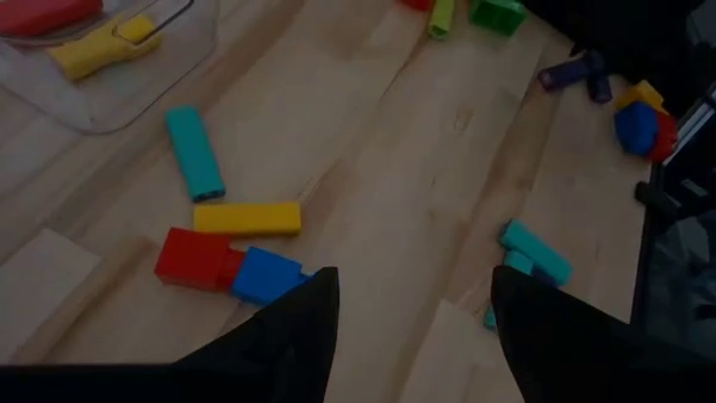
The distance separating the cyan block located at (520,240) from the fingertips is 28 centimetres.
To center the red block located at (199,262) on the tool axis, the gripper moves 13 centimetres left and 6 centimetres down.
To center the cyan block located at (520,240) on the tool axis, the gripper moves 12 centimetres right and 9 centimetres down.
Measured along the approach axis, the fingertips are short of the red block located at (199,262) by 13 centimetres.
